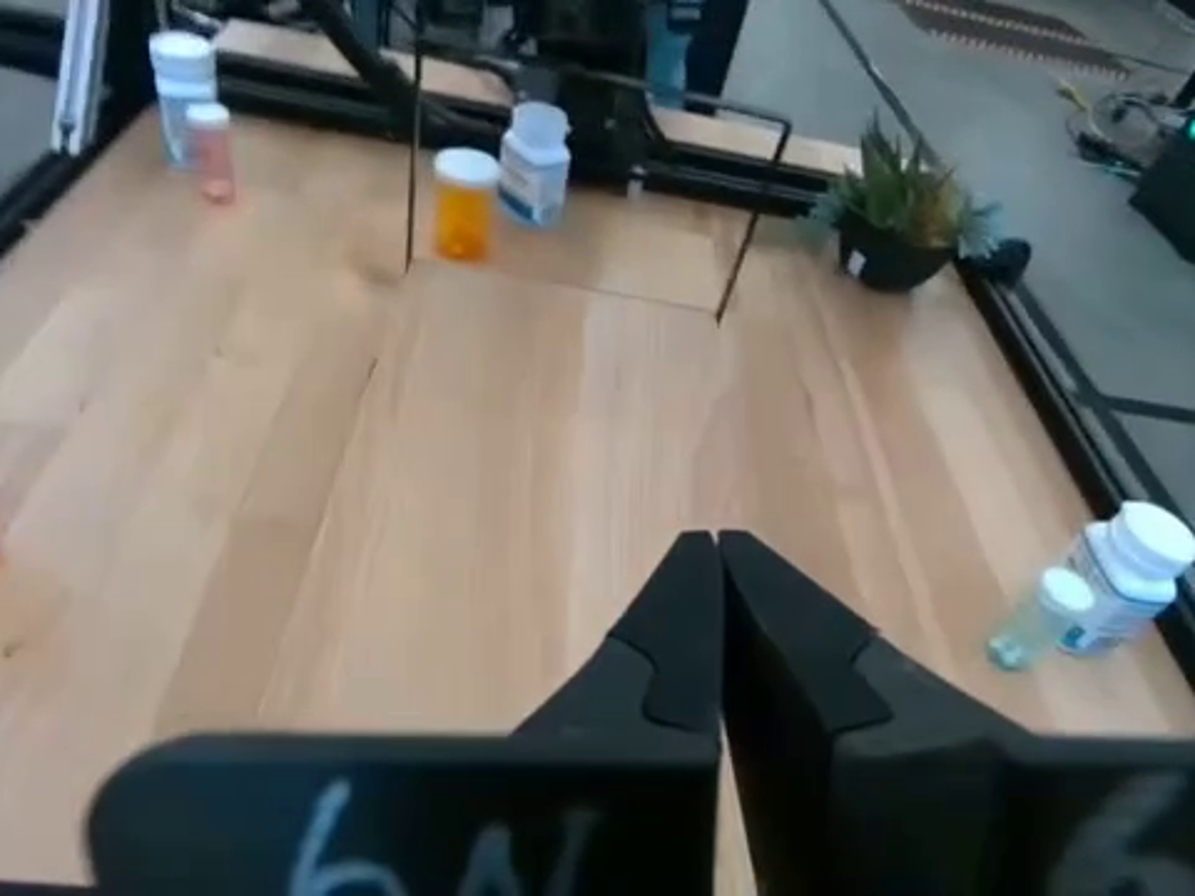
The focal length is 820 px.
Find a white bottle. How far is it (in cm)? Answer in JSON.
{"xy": [1134, 551], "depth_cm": 41.4}
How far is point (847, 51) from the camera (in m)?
3.816
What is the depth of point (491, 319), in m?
0.483
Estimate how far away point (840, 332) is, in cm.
64.2
